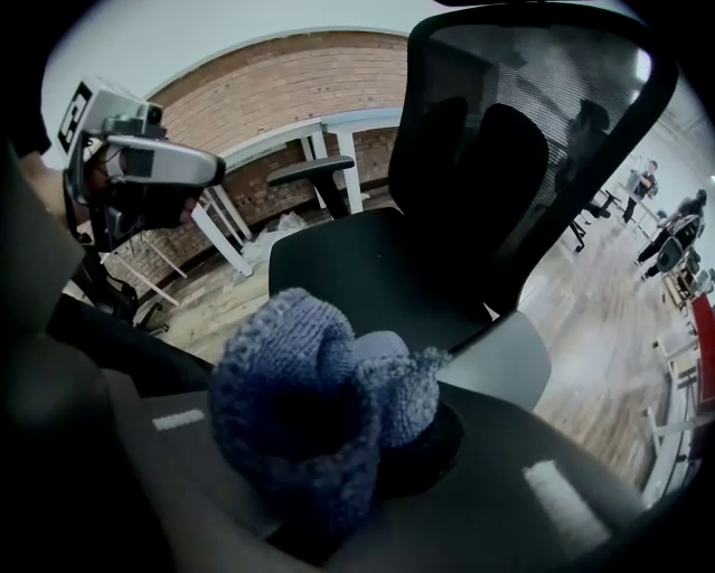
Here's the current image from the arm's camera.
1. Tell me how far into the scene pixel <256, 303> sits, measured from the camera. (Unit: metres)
0.965 metres.
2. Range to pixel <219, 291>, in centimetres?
109.7 centimetres.
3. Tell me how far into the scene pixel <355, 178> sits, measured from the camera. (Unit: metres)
0.735 metres.
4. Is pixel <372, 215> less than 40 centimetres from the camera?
No.
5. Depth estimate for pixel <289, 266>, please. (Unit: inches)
17.4 inches.
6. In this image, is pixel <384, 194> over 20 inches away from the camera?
Yes.
